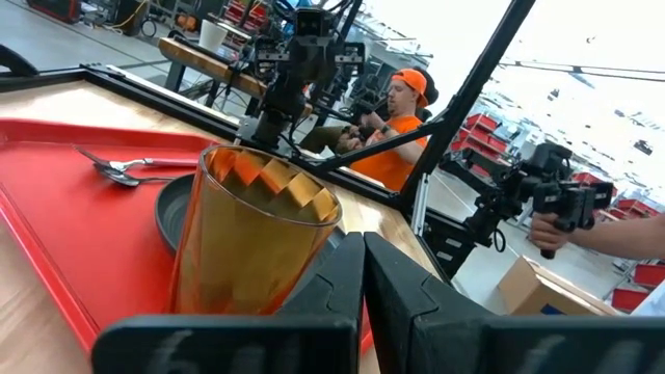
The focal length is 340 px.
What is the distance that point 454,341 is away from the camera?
4.6cm

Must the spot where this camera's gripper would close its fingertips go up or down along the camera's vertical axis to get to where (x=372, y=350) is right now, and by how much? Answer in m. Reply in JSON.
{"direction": "down", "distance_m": 0.153}

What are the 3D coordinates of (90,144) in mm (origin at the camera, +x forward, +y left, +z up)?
(455, 334, 61)

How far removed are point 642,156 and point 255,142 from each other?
16.280 feet

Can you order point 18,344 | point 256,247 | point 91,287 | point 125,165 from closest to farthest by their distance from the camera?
point 256,247 → point 18,344 → point 91,287 → point 125,165

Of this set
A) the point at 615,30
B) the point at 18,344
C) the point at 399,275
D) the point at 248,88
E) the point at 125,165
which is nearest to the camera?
the point at 399,275

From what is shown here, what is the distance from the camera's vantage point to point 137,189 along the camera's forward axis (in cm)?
42.1

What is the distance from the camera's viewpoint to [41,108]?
1.598ft

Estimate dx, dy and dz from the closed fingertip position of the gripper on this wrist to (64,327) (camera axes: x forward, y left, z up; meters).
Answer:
(0.127, 0.202, -0.079)

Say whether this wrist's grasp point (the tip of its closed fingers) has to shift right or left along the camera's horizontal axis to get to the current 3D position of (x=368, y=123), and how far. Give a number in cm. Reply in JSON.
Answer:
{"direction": "right", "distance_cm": 15.6}

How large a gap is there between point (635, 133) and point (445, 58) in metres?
2.377

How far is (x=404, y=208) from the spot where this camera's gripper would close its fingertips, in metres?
0.755

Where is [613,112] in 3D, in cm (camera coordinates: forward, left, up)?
(396.0, -331.7, 91.8)

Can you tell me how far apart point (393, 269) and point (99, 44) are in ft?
16.875

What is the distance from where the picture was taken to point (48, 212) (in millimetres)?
325

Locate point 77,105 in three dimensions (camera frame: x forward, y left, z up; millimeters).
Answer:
(546, 423, 139)

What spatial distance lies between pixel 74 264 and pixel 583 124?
16.819ft

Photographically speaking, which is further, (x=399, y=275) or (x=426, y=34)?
(x=426, y=34)

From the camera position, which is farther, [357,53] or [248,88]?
[248,88]

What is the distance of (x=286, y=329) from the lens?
0.035 meters

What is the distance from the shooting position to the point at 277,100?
2.301ft

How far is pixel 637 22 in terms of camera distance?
3.640 m

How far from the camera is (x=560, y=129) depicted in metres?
4.222

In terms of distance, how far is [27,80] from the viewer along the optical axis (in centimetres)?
51.2

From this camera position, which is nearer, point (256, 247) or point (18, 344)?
point (256, 247)

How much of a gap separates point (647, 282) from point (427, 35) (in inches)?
144.56

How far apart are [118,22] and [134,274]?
5.771 metres
